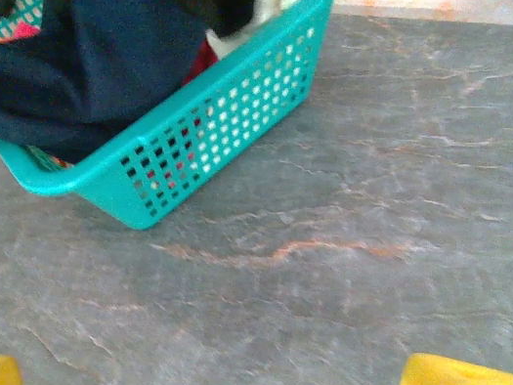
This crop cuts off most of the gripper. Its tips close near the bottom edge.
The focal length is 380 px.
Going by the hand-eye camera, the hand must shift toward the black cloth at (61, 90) up.
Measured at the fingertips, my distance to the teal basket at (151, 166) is one hundred sixty-eight millimetres.
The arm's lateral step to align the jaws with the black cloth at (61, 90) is eighty-four millimetres to the left.
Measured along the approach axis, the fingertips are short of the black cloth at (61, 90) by one hundred fifty-eight millimetres.
